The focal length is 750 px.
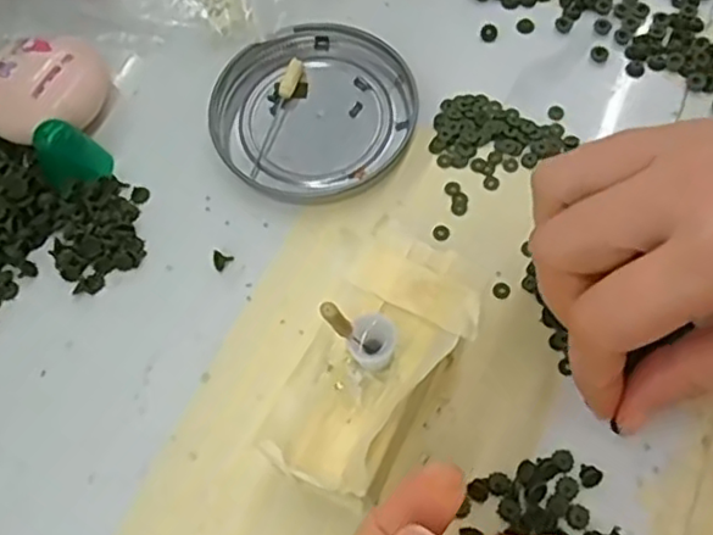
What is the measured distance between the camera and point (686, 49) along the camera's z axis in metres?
0.294

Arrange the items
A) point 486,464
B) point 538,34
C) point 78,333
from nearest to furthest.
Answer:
1. point 486,464
2. point 78,333
3. point 538,34

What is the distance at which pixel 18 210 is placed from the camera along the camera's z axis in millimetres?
277

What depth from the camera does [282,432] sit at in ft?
0.711

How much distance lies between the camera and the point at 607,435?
0.789 ft

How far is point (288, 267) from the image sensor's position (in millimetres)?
273

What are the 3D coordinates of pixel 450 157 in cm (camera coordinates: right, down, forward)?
(3.6, -4.2, 28.5)

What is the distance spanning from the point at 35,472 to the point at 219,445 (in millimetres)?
62

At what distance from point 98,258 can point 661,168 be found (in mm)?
194

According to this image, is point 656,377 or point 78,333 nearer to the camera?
point 656,377

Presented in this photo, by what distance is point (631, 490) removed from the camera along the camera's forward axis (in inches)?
9.16

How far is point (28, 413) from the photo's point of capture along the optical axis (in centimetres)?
26.0

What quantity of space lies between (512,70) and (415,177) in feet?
0.209

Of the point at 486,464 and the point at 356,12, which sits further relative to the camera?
the point at 356,12

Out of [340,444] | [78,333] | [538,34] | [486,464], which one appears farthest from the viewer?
[538,34]

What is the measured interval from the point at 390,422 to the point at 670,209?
0.097m

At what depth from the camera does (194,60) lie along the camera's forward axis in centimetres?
30.3

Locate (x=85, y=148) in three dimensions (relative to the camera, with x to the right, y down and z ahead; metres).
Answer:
(-0.102, -0.045, 0.285)

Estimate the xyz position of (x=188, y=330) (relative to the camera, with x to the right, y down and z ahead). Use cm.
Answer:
(-5.9, 2.2, 26.8)

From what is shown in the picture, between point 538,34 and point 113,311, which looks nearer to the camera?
point 113,311

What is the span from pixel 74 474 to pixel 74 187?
105 millimetres

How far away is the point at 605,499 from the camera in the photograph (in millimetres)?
233

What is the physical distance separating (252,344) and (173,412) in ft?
0.114
